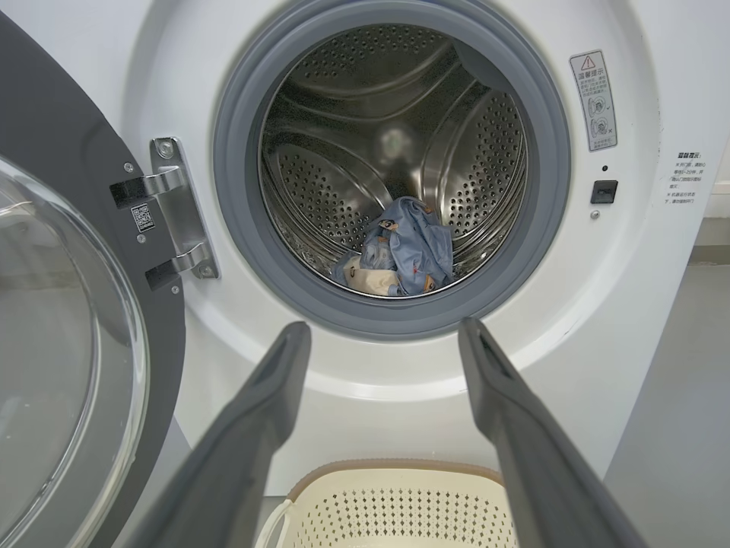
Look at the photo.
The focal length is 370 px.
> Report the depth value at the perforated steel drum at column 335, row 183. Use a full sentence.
Judging by eye, the perforated steel drum at column 335, row 183 is 0.614 meters from the camera.
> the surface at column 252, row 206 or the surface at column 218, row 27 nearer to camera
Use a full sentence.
The nearer to the camera, of the surface at column 252, row 206 and the surface at column 218, row 27, is the surface at column 218, row 27.
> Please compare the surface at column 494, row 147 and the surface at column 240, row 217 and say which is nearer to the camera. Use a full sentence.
For the surface at column 494, row 147 versus the surface at column 240, row 217, closer to the camera is the surface at column 240, row 217.
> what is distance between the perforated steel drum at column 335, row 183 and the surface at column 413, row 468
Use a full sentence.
Going straight from the perforated steel drum at column 335, row 183 to the surface at column 413, row 468 covers 0.432 meters.
